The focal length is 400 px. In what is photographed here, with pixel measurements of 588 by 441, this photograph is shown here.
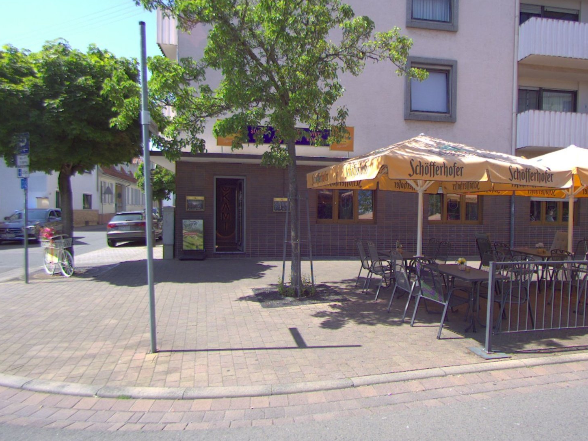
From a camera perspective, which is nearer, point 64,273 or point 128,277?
point 128,277

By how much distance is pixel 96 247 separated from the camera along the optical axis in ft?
51.7

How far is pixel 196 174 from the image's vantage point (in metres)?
11.8

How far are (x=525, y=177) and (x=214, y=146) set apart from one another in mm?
8718

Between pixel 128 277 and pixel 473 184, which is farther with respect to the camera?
pixel 128 277

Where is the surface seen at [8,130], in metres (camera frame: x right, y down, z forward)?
(-5.86, -1.78, 8.64)

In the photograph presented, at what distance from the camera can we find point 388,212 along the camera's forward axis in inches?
494

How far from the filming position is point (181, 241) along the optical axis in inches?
453

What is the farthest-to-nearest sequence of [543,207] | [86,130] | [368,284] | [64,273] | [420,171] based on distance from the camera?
[543,207], [64,273], [86,130], [368,284], [420,171]

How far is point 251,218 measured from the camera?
1204 cm

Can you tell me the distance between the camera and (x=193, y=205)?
1179 centimetres

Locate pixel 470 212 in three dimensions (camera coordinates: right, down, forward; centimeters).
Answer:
(618, -28, 1361)

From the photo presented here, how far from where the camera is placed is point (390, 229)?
12.6 m

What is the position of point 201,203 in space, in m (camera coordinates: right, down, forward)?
(-2.66, -0.49, 11.80)

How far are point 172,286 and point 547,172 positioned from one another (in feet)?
21.4

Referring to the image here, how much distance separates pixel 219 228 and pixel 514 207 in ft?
35.0

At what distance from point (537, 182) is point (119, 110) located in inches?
258

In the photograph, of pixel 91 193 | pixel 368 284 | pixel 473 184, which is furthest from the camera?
pixel 91 193

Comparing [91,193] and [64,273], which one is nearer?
[64,273]

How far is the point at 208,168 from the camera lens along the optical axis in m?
11.8

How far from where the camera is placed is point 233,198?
1279cm

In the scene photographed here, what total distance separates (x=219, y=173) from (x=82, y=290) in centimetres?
539

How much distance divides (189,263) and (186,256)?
1095mm
